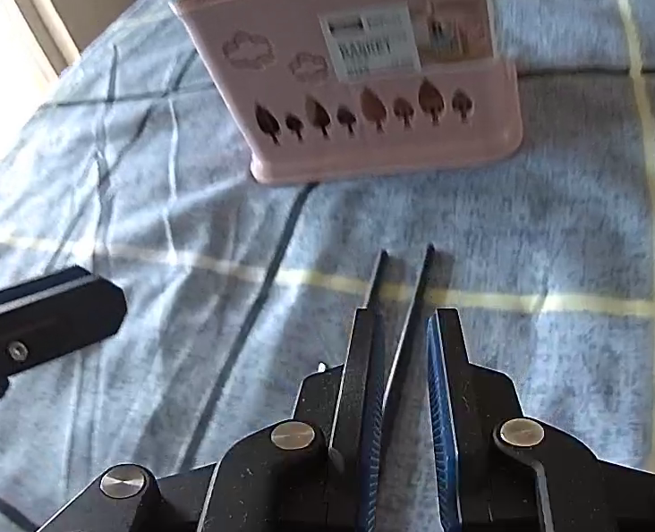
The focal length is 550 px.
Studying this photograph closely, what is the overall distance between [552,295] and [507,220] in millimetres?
44

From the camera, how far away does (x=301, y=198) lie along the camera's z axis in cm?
27.8

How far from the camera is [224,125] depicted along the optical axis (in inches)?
13.70

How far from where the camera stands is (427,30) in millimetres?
210

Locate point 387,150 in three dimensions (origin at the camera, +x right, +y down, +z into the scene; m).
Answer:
(0.030, -0.057, 0.267)

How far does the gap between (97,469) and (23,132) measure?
1.246 ft

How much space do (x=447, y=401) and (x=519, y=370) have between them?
0.351 ft

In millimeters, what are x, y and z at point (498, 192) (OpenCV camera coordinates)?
(77, -32, 238)

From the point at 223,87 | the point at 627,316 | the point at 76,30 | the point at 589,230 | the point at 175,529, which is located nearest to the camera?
the point at 175,529

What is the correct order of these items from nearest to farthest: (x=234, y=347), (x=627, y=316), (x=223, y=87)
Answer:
1. (x=627, y=316)
2. (x=234, y=347)
3. (x=223, y=87)

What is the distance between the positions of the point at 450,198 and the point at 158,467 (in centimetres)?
17.5

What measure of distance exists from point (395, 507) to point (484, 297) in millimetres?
89

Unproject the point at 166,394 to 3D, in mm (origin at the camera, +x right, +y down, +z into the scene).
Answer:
(-71, 58, 232)

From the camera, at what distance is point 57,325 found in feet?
0.466

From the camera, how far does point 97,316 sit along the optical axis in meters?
0.154

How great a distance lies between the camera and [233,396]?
0.726 ft

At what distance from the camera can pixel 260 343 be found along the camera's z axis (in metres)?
0.232

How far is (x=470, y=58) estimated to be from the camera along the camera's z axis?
21.7cm

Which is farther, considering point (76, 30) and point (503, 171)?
point (76, 30)

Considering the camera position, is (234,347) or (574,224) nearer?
(574,224)

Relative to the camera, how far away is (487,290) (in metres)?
0.213

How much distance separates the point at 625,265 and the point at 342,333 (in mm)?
116
